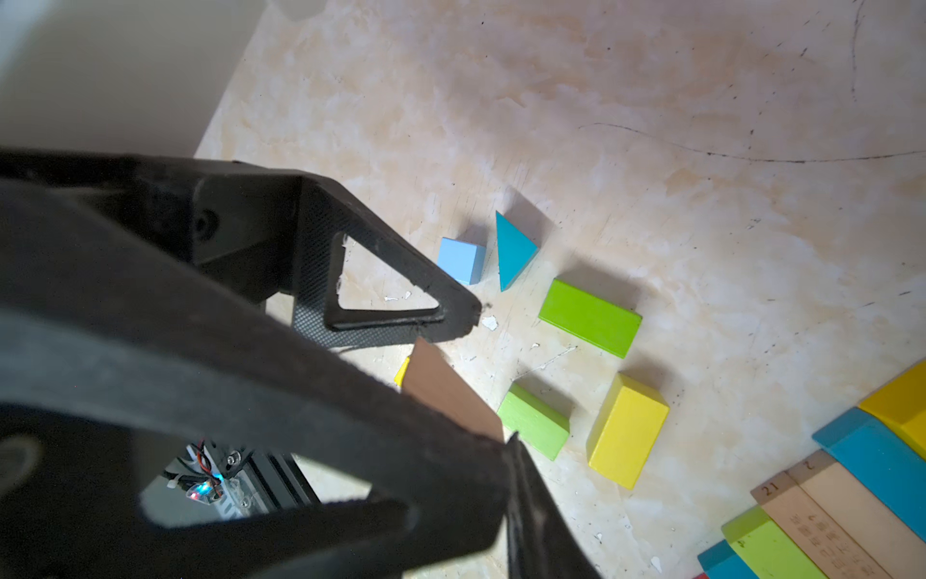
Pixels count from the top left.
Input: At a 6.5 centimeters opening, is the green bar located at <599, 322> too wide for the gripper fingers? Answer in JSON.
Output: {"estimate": false}
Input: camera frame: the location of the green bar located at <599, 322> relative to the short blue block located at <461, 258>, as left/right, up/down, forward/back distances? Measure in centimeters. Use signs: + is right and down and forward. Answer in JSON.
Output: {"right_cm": 9, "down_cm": 4, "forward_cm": -3}
